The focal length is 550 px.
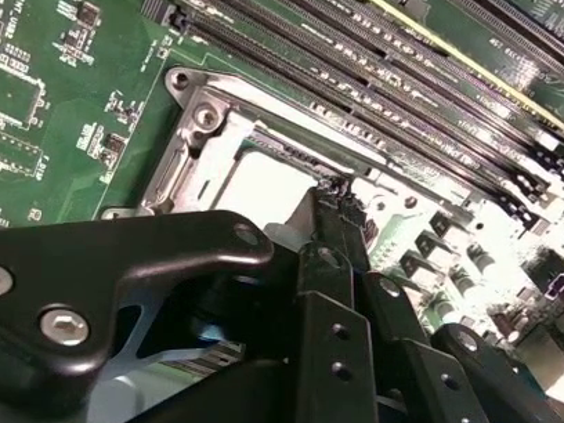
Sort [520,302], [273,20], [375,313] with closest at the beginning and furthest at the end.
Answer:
[375,313] < [273,20] < [520,302]

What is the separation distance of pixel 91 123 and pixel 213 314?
0.103 m

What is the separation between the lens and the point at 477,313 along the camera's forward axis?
23.6cm

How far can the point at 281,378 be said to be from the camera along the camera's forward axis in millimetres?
86

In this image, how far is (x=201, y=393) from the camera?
0.254 ft

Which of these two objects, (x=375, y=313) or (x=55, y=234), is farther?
(x=375, y=313)

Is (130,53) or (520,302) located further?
(520,302)

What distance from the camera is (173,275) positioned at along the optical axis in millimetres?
95

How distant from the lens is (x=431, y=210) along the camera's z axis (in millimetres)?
211

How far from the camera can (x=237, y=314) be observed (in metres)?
0.109

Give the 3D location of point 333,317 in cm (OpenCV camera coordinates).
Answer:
(0.9, 1.9, 9.5)

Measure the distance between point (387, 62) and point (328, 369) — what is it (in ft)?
0.412

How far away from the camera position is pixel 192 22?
0.167m

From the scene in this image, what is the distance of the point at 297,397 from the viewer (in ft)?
0.244

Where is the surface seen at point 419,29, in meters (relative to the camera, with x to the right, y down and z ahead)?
(0.039, -0.052, 0.160)

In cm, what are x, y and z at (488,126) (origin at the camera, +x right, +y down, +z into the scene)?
(7.2, -3.0, 19.3)

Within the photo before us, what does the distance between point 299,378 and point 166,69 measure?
0.128m

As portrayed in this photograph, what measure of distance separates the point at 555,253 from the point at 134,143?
172mm

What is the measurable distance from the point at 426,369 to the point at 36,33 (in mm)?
150

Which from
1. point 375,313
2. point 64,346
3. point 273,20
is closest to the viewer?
point 64,346

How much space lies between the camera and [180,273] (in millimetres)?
95

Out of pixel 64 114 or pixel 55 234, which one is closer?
pixel 55 234
